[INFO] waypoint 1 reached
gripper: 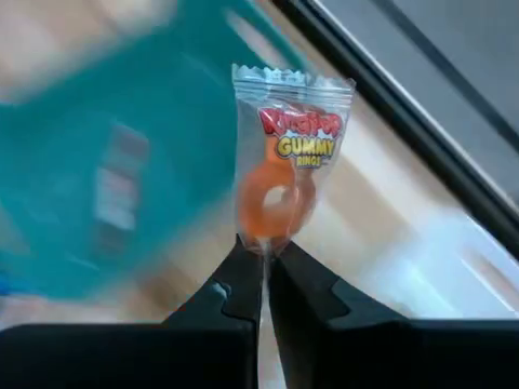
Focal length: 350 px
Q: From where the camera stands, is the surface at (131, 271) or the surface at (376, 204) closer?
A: The surface at (131, 271)
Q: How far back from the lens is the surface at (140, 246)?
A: 0.245 metres
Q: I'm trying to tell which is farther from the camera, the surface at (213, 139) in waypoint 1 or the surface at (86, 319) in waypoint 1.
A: The surface at (213, 139) in waypoint 1
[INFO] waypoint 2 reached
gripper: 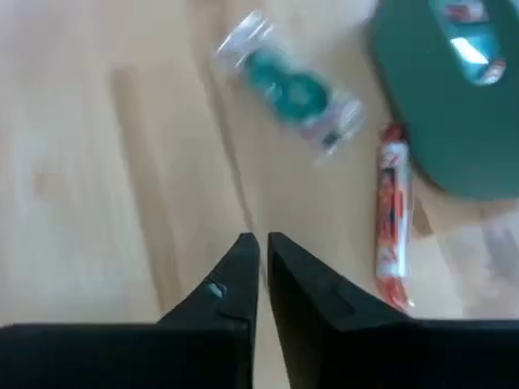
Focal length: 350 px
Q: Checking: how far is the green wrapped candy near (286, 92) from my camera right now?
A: 0.163 metres
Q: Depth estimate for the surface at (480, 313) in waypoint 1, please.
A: 0.262 metres
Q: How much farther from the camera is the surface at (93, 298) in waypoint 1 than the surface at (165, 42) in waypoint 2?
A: 0.070 metres
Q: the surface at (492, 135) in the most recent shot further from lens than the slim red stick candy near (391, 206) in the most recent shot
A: No
